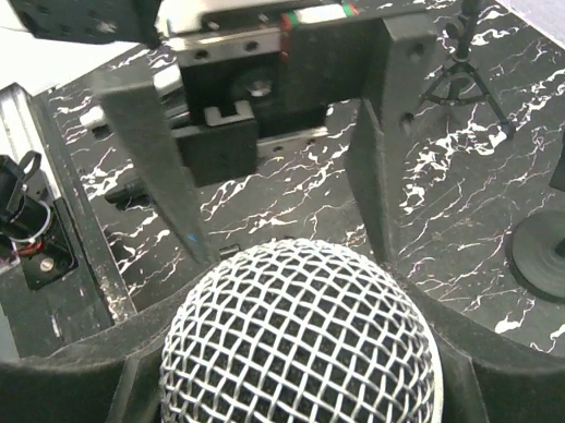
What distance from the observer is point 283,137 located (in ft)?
0.77

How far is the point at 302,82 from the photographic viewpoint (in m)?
0.19

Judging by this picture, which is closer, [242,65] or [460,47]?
[242,65]

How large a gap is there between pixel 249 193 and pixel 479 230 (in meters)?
0.30

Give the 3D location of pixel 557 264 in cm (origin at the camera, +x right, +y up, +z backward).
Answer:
(30.6, -5.9, -45.4)

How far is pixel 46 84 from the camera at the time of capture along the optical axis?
0.79 meters

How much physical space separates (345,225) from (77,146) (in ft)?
1.48

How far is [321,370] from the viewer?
74 millimetres

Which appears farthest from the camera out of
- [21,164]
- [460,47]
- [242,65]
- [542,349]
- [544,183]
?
[21,164]

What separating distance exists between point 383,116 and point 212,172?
96 mm

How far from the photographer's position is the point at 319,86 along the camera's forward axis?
0.631ft

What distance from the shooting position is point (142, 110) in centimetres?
15.6

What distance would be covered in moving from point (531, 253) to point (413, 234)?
13.3cm

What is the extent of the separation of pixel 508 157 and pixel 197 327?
0.56 m

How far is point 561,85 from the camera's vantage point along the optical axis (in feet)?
1.88

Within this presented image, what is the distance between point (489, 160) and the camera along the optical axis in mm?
546

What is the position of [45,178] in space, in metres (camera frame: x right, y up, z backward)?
(-0.368, 0.052, -0.683)

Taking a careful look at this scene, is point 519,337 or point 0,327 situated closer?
point 519,337

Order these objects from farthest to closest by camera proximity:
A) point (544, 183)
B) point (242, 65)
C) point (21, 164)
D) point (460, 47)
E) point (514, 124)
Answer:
point (21, 164), point (514, 124), point (544, 183), point (460, 47), point (242, 65)

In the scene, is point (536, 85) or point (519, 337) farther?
point (536, 85)

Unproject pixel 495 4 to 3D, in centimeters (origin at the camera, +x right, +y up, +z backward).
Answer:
(34.1, 33.1, -66.2)

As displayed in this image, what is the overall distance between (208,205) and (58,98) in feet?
1.24

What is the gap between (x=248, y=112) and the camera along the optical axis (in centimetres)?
20.0
